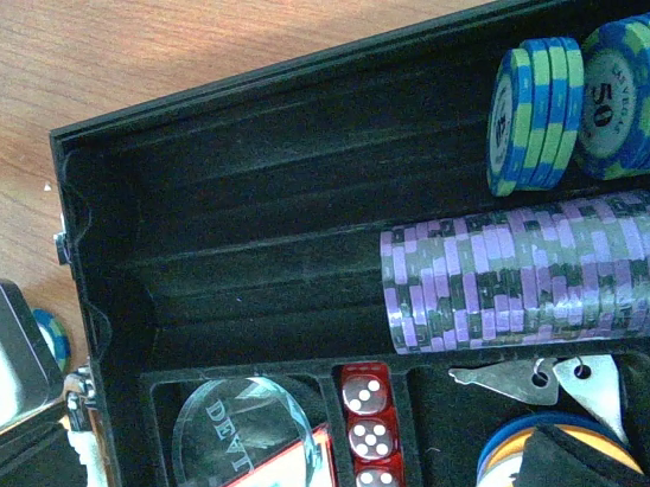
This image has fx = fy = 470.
> How far to the left or right of where the gripper is pointing is the blue chip @ <507, 135> in millimeters? Count left as positive.
-56
> What lateral correction lines the TCP up with the black case @ <229, 204> in millimeters? Positive means left.
27
> gripper pushed 36 millimetres where it points... still short of the blue chip @ <507, 135>?
Yes
> How much should the hand move up or down, in its own frame, to line up with the blue chip @ <507, 135> in millimeters? Use signs: + is down.
-54
> gripper pushed 50 millimetres where it points... still short of the black case @ <229, 204>?
Yes
